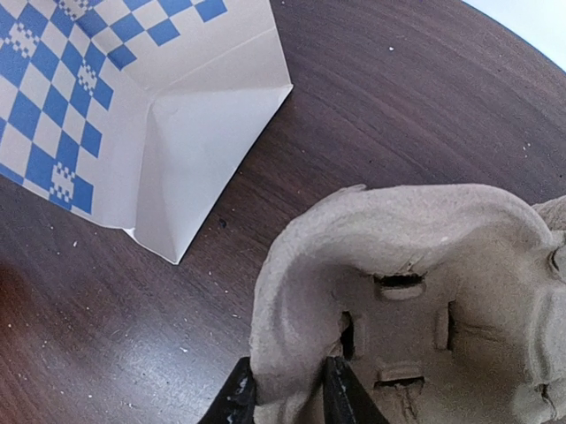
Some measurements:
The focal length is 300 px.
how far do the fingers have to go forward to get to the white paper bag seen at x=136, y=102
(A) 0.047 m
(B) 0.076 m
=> B
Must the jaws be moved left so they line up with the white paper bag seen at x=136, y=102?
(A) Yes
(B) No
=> A
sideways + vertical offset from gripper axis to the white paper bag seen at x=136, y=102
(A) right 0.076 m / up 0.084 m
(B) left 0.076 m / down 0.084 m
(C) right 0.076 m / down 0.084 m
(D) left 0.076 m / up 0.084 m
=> D
